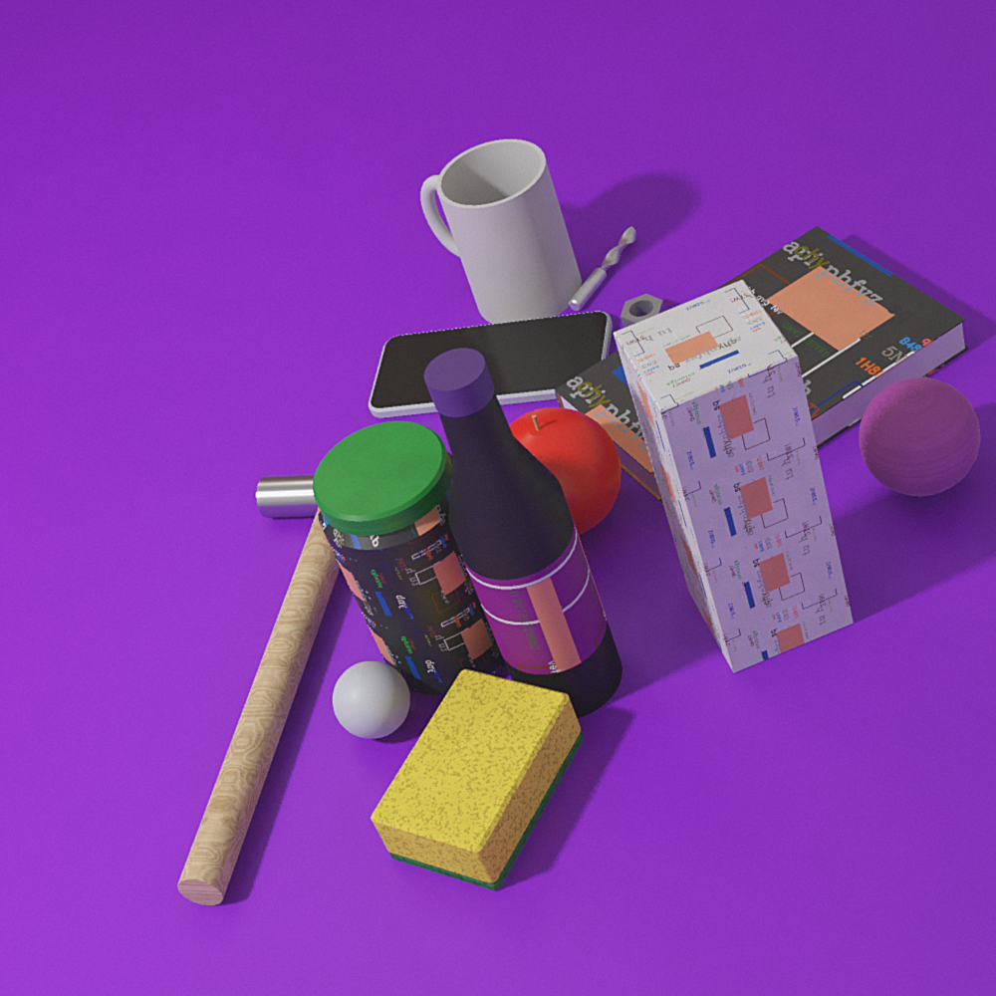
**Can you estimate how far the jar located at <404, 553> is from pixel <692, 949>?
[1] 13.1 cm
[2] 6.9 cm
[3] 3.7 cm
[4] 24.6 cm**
4

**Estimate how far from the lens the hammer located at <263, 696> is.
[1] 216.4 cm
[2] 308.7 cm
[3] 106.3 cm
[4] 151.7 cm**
3

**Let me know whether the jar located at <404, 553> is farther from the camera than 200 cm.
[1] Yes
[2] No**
2

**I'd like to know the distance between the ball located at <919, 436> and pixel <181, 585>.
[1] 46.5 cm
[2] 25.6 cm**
1

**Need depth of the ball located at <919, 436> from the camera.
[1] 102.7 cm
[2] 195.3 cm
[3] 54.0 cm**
1

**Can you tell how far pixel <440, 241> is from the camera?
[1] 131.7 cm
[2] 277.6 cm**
1

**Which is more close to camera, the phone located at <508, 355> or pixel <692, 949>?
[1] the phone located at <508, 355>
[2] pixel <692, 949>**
2

